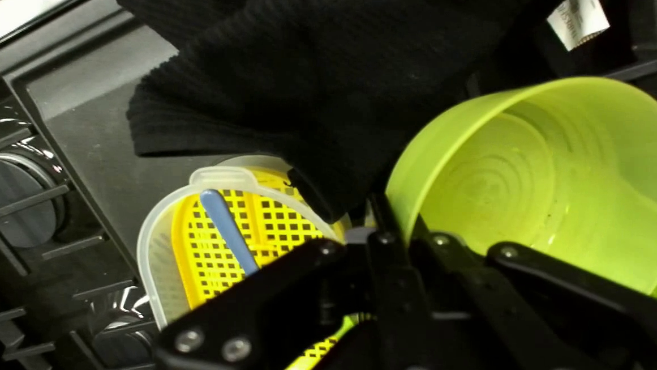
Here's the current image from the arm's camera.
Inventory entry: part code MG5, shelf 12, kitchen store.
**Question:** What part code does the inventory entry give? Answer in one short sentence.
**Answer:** The part code is MG5.

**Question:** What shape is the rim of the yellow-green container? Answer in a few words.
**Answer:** Round, like a circle

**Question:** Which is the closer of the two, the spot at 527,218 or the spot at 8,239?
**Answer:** the spot at 527,218

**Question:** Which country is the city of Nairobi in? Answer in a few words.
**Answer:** Kenya, in East Africa

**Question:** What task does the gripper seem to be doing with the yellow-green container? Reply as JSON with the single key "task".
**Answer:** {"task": "handling a yellow-green container"}

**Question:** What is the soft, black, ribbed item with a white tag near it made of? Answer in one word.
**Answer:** Fabric

